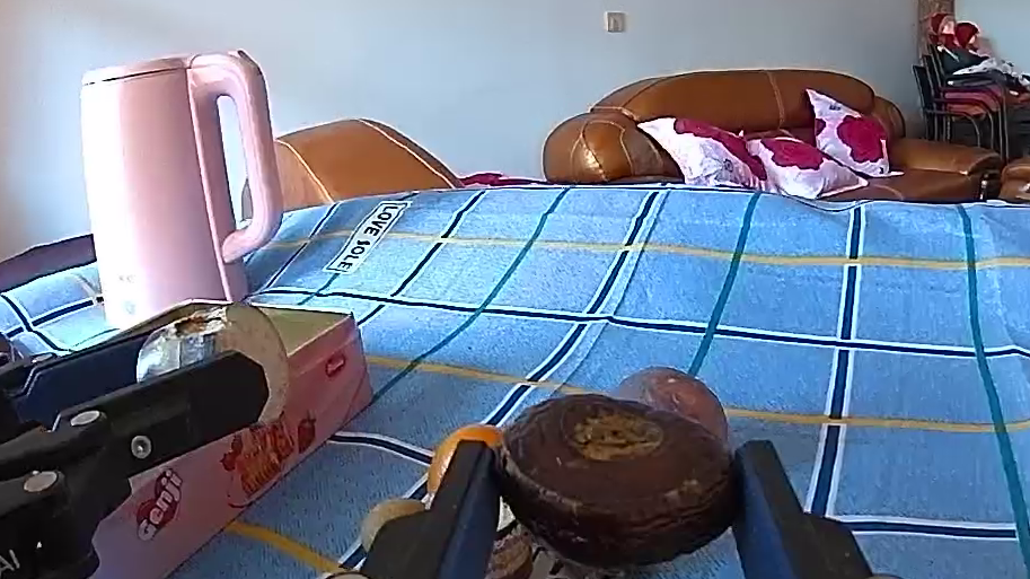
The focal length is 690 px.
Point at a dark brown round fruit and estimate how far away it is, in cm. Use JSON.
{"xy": [616, 480], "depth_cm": 10.6}
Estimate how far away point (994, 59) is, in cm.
354.2
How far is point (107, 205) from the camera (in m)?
0.45
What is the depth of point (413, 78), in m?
2.46
